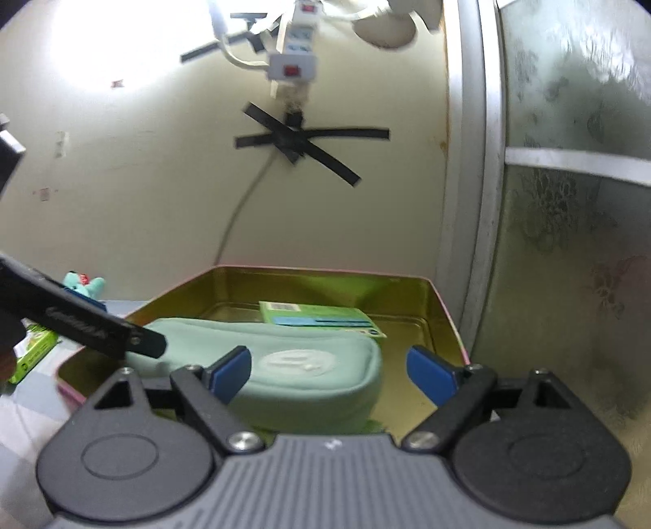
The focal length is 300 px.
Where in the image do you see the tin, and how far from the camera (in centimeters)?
[326, 281], 42.9 centimeters

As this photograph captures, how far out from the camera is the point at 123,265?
449mm

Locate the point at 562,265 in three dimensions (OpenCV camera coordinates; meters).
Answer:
(0.292, -0.018, 0.312)

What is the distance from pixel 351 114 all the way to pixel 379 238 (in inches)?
8.47

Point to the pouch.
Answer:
(309, 366)

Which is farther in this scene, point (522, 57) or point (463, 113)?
point (463, 113)

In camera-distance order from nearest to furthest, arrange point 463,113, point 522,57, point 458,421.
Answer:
1. point 458,421
2. point 522,57
3. point 463,113

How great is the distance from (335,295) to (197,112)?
14.26 inches

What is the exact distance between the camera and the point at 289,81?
0.360 metres

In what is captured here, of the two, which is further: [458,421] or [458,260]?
[458,260]

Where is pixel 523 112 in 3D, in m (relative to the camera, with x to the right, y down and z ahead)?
(0.281, -0.248, 0.340)

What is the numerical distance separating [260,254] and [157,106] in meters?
0.316

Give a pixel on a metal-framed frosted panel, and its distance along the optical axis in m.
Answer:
[570,204], 0.289 m

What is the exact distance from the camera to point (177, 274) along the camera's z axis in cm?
47.2

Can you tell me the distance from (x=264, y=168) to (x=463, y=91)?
14.07 inches

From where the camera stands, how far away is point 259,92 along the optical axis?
0.404 metres

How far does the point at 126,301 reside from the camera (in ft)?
1.473

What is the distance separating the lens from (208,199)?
44.5 cm

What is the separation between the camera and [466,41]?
374mm

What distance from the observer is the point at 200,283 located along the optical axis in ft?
1.226

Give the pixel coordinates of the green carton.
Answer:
[317,318]
